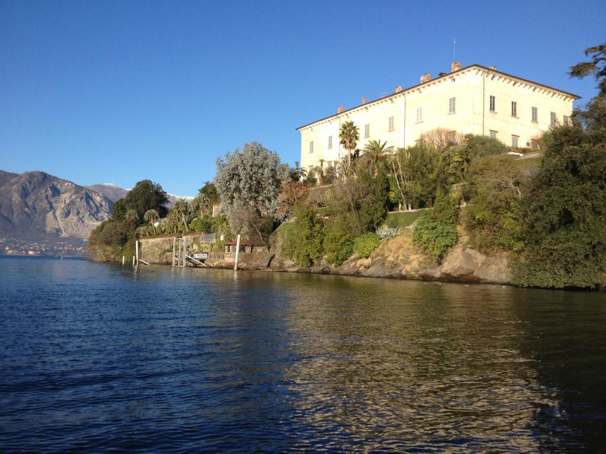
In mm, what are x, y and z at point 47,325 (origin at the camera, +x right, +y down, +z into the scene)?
(-8226, 3174, 15766)

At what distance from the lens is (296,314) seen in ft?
63.1

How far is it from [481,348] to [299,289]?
18.9m

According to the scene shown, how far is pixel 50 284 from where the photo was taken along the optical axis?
34.4m

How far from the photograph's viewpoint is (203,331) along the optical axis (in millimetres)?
15086

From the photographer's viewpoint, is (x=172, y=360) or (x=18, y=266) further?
(x=18, y=266)

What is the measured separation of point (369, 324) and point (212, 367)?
7.58m

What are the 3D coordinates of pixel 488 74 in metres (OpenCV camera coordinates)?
(18.77, -15.47, 49.50)

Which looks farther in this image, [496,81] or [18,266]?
[18,266]

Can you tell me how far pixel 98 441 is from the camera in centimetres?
650

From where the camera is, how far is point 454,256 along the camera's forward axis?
41.5 meters

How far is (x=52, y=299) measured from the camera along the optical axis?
23797 mm

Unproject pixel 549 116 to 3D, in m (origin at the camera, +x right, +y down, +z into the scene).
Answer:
(27.20, -12.18, 54.00)

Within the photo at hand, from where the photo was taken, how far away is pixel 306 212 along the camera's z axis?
57500mm

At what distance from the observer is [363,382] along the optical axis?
31.4ft

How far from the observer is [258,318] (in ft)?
59.2

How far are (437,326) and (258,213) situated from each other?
179ft

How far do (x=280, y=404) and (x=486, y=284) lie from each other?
109 ft

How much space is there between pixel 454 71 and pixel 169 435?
1978 inches

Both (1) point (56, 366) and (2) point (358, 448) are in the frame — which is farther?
(1) point (56, 366)

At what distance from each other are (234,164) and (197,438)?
63.7 meters

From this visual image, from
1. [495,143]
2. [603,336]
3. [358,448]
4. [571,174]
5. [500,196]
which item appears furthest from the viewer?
[495,143]

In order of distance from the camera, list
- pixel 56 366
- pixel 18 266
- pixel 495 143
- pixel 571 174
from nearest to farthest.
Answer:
pixel 56 366
pixel 571 174
pixel 495 143
pixel 18 266
